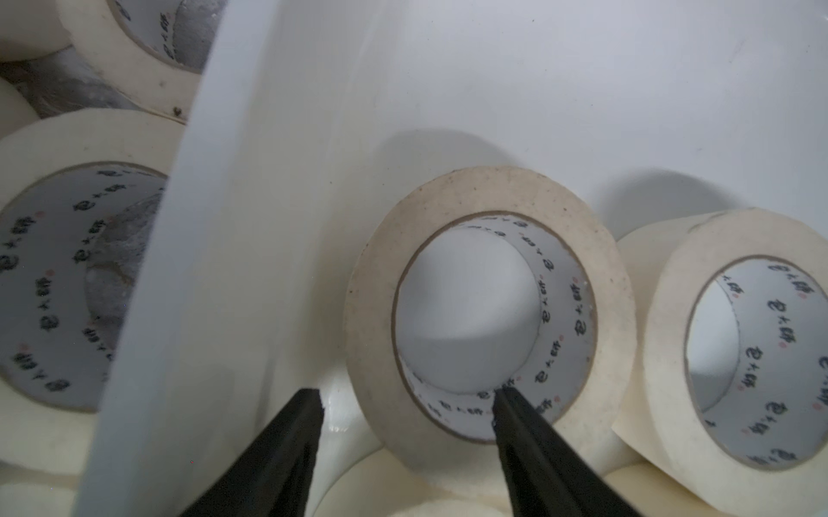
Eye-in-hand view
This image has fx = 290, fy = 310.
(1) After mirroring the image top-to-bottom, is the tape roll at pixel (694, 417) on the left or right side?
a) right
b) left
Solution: a) right
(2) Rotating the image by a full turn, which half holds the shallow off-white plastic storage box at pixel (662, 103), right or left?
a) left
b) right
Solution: b) right
